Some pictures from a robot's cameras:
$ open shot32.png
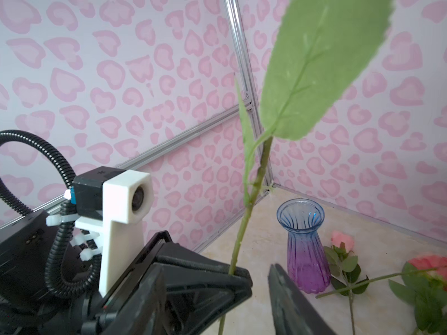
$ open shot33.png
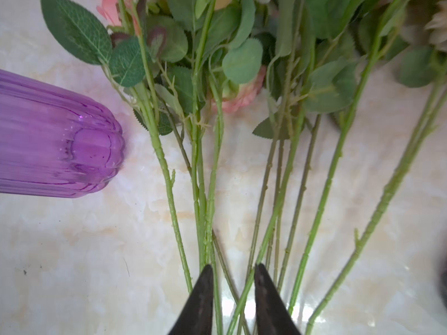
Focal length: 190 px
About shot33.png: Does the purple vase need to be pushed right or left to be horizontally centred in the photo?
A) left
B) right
B)

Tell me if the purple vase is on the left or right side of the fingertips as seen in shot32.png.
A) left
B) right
B)

